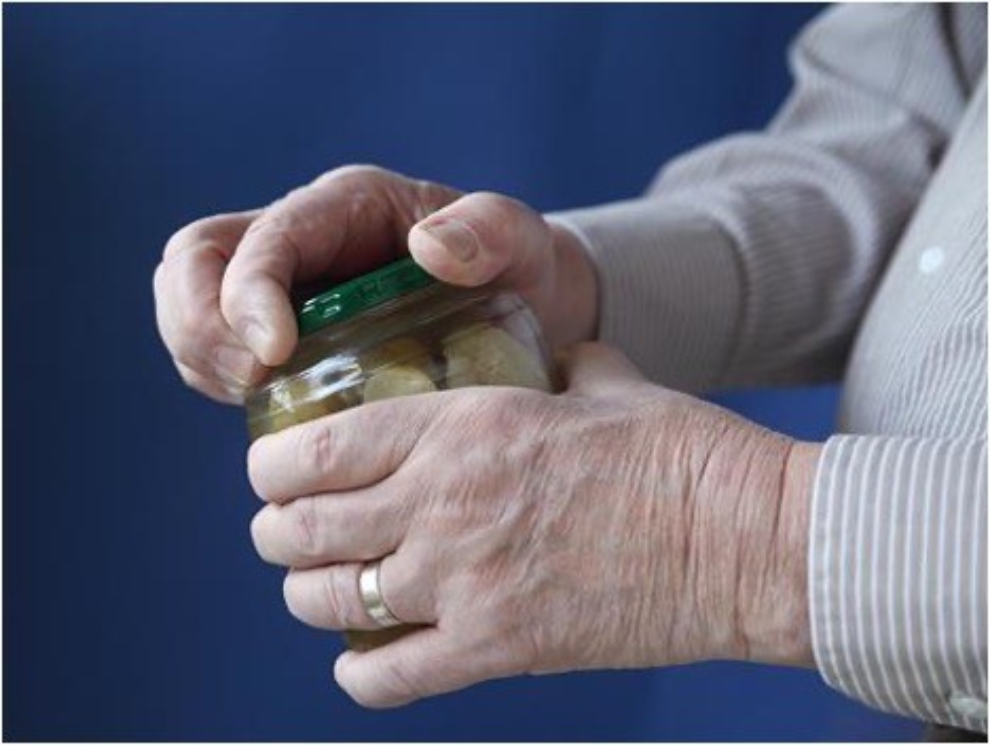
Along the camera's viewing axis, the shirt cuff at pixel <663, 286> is 90 cm out.
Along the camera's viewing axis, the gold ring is 67 cm out.
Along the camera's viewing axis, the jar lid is 67 cm out.
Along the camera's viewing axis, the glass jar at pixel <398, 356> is 68 cm out.
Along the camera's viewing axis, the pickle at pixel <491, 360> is 69 cm out.
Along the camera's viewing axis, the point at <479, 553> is 65 cm out.
